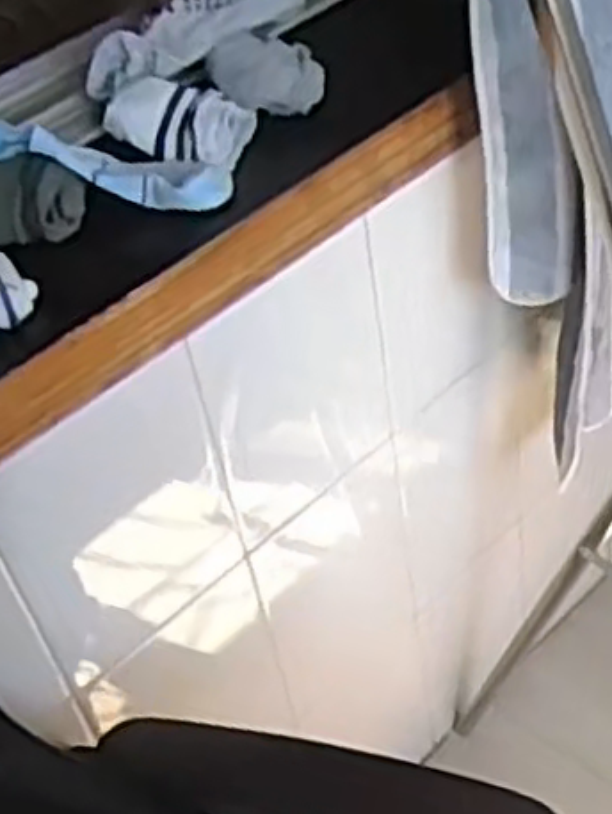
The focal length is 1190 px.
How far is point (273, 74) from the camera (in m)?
0.952
